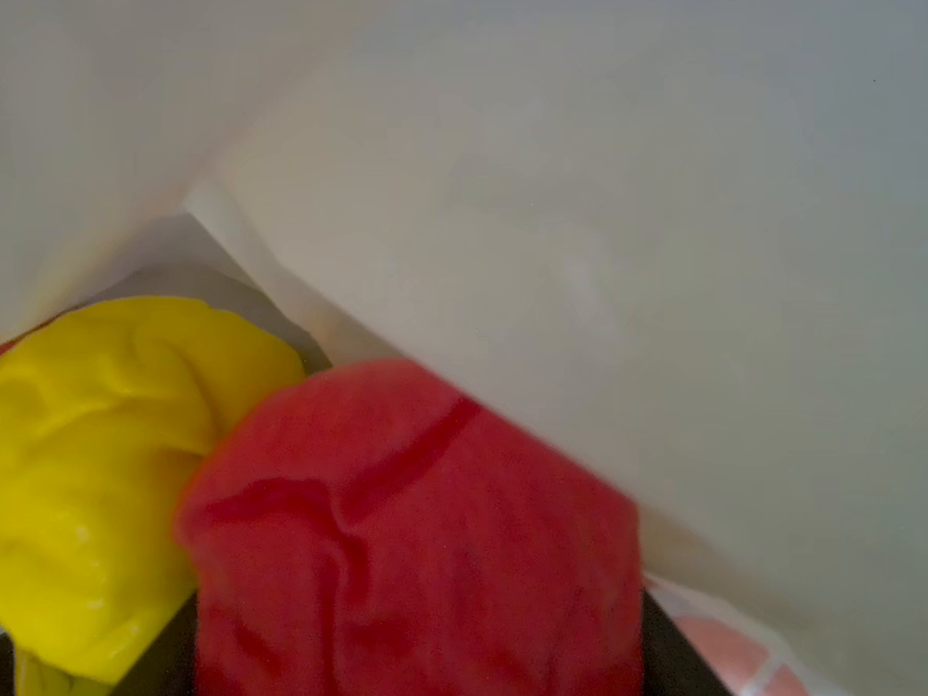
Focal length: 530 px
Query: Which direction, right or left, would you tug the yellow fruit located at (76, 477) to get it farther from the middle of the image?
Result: Left
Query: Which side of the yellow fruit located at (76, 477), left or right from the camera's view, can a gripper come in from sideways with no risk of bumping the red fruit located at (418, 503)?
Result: Left
